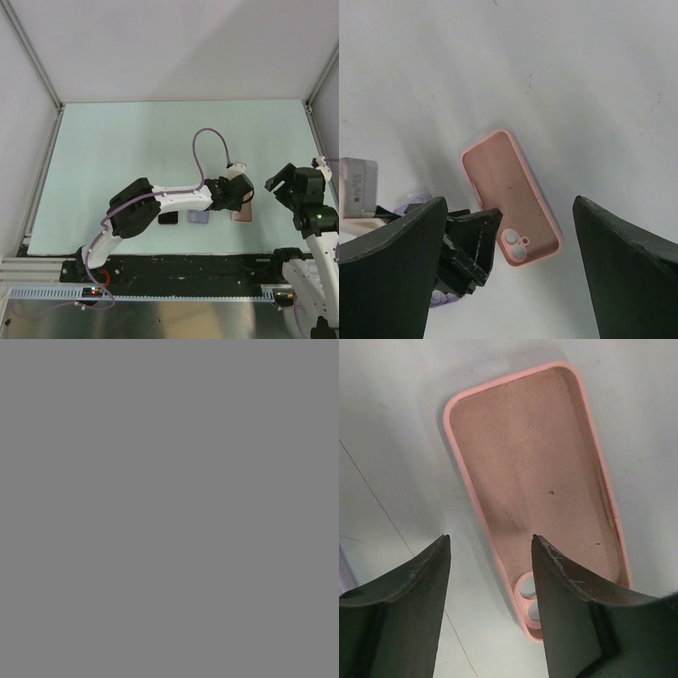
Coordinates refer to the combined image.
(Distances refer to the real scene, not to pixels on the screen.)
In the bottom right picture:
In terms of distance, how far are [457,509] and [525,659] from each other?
109 millimetres

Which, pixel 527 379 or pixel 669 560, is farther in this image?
pixel 669 560

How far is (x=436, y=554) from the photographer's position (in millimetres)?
113

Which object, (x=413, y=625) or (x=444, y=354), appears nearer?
(x=413, y=625)

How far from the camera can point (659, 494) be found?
178 mm

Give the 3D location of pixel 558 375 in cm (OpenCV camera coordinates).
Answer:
(2.7, -7.1, 14.8)

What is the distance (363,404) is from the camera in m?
0.131

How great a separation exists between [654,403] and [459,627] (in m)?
0.176

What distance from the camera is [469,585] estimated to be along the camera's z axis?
0.528ft

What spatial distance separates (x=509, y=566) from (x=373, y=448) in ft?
0.323

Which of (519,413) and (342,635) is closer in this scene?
(342,635)

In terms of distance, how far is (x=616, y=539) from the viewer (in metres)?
0.177

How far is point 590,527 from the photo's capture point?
171 millimetres

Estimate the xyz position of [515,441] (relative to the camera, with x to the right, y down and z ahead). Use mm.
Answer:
(3, -36, 151)

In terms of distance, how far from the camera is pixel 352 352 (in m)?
0.126

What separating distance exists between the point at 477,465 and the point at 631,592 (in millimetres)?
98

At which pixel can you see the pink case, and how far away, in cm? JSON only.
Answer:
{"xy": [541, 459], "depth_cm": 15.6}

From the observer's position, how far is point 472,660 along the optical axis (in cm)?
17.1
